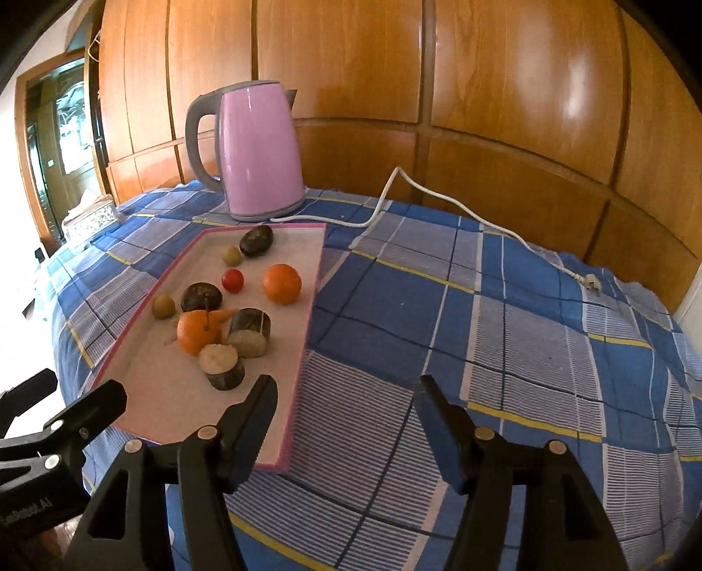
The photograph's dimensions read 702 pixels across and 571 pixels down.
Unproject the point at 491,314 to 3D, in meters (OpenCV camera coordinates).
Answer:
(0.167, 0.008, 0.276)

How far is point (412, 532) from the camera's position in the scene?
0.399 ft

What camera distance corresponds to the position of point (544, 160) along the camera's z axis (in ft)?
1.070

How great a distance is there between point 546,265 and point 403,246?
0.737ft

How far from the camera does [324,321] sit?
26.1 cm

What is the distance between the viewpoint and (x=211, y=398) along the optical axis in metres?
0.189

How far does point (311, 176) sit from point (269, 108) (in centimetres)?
23.5

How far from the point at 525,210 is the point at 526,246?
8.3 cm

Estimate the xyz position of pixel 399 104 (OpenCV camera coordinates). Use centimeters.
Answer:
(9.9, -36.8, 38.3)

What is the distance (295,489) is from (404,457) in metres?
0.077

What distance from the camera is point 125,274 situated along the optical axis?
1.105ft

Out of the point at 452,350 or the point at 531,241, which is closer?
the point at 452,350

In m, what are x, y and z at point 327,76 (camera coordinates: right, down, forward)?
(-0.034, -0.454, 0.388)

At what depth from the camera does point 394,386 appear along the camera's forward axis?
210mm

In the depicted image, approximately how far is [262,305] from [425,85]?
1.492 feet

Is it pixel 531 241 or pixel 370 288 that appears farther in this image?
pixel 531 241

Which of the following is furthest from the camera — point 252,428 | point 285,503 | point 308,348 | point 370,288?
point 370,288

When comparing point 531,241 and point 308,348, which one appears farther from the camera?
point 531,241

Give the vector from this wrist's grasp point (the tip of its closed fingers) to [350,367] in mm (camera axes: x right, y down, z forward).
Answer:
(3, 14, 94)

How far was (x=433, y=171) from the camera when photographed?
0.441 meters

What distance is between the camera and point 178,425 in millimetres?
168

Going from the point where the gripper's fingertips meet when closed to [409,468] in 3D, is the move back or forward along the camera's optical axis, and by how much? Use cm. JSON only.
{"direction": "forward", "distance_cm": 2.8}

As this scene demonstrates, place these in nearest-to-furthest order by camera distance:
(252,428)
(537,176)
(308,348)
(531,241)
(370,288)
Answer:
(252,428)
(308,348)
(370,288)
(537,176)
(531,241)

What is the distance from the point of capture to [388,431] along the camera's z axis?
18.0 cm

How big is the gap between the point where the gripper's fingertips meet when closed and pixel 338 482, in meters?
0.080

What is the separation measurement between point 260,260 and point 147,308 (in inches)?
6.13

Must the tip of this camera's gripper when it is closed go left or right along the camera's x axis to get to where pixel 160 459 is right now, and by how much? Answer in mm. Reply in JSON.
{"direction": "left", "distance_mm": 60}
